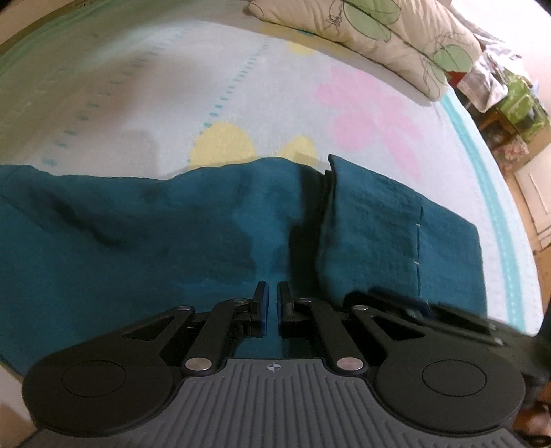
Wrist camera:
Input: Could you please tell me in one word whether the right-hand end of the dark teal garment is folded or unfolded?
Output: Folded
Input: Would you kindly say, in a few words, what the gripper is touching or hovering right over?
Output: A dark teal piece of fabric
Input: depth from camera for the flowered bed sheet at x=310, y=86
Give it in meters.
Output: 0.362 meters
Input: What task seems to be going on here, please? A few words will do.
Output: Folding clothing on a bed
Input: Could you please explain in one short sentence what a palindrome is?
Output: A palindrome is a word or phrase that reads the same forwards and backwards.
Input: Could you estimate how far the teal pants at x=138, y=234 is from the camera? Give it in meters.
Output: 0.166 meters
